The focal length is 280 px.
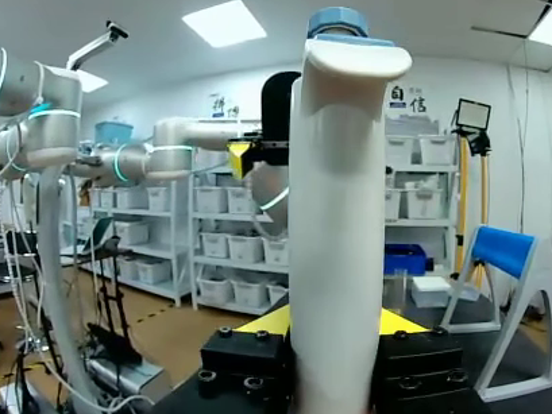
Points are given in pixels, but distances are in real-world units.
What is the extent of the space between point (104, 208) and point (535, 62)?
5.39m

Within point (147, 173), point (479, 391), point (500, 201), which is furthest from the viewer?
point (500, 201)

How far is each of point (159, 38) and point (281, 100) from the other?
9.371 ft

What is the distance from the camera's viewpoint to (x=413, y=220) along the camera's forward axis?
194.9cm

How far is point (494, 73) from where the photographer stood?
206.7 cm

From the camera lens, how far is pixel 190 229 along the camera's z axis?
105.60 inches

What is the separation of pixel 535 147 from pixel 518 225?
33.53 inches

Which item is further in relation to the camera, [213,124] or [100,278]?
[100,278]

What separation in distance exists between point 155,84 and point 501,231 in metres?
4.15

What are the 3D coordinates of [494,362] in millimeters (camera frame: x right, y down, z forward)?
(300, 232, 274)

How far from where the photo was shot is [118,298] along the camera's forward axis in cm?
164.6

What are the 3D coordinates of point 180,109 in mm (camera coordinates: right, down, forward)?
(-1286, -1227, 3414)

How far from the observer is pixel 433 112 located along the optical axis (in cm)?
233.7

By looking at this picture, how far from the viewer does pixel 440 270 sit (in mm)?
1930

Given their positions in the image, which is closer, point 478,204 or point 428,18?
point 428,18

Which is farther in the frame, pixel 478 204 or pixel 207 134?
pixel 478 204

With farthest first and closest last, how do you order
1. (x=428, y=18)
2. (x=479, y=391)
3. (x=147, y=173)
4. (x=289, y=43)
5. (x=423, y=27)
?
(x=289, y=43) > (x=423, y=27) > (x=428, y=18) > (x=147, y=173) > (x=479, y=391)

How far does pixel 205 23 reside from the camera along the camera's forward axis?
210.6 centimetres

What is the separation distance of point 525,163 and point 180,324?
3642 millimetres

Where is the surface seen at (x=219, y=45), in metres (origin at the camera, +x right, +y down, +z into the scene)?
(-0.639, -1.595, 2.500)

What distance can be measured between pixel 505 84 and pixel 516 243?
2.91m

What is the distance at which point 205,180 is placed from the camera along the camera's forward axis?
3078 millimetres

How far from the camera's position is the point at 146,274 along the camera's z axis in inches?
118.44
